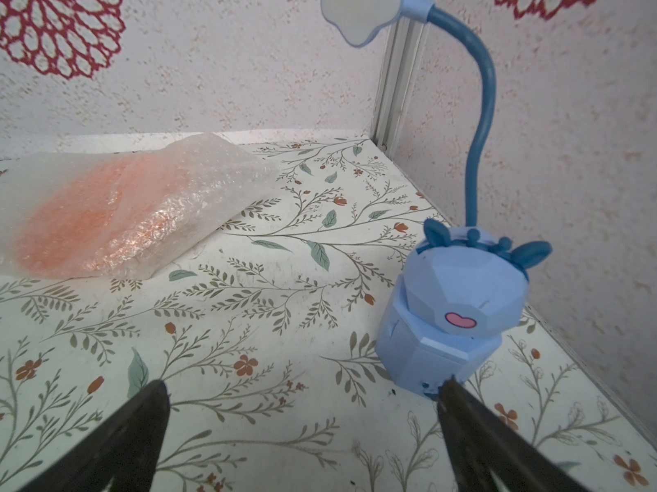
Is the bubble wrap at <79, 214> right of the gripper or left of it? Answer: From what I can see, left.
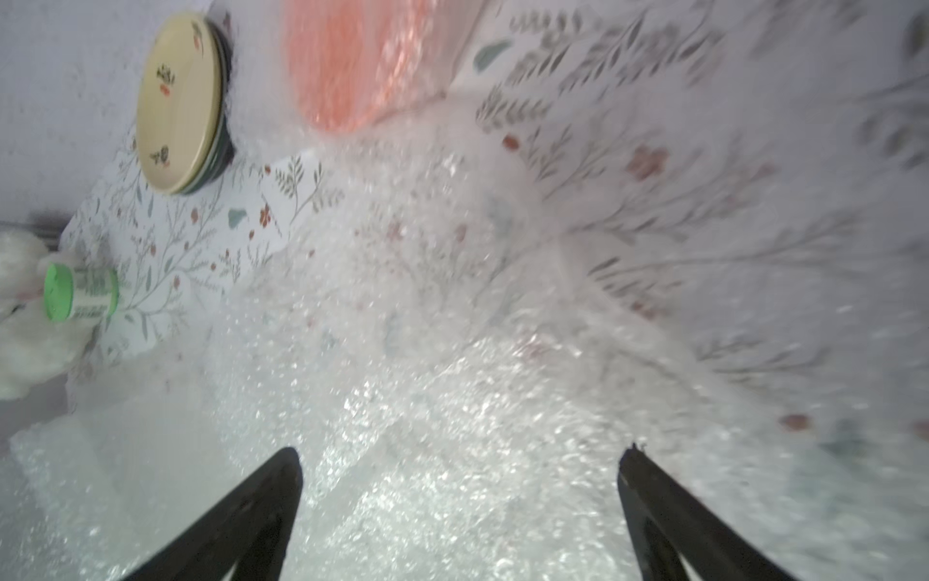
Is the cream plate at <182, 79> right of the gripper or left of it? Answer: From what I can see, left.
